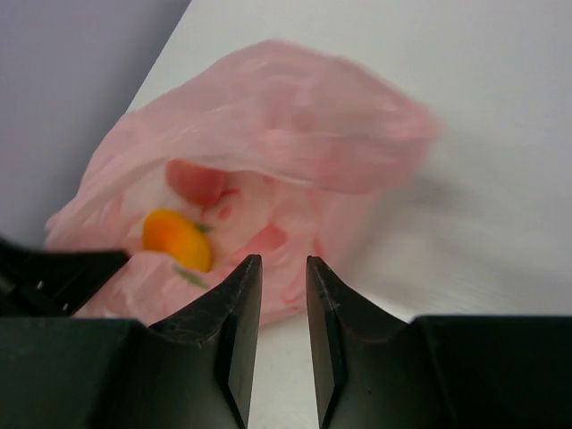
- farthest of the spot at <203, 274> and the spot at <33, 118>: spot at <33, 118>
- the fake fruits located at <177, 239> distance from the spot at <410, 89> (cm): 31
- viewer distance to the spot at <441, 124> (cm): 36
